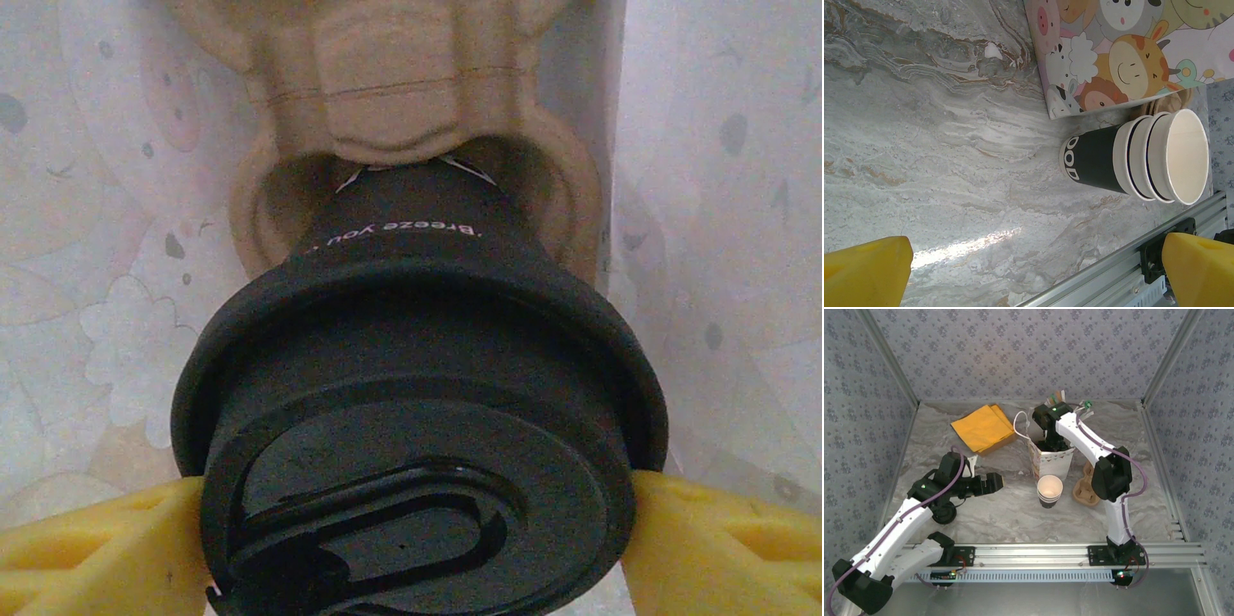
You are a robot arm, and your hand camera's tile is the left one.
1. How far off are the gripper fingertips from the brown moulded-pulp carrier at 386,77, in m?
0.098m from the fingertips.
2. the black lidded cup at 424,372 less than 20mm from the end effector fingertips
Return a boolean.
False
